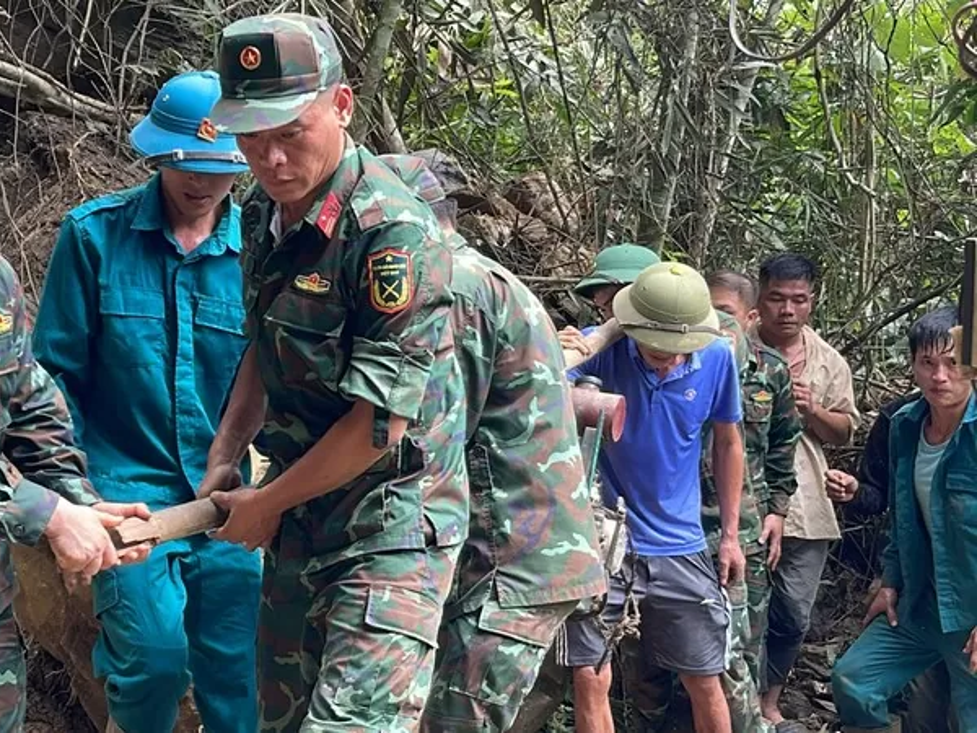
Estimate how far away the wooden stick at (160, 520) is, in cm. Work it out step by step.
Endpoints: (112, 541), (224, 510)
Physical size ≈ 26.4 cm
Size in pixels = √((224 − 112)² + (541 − 510)²) = 116 px
Focal length ≈ 1460 px
Distance from the camera = focal length × physical size / size in pixels = 1460 × 26.4 / 116 = 332.3 cm
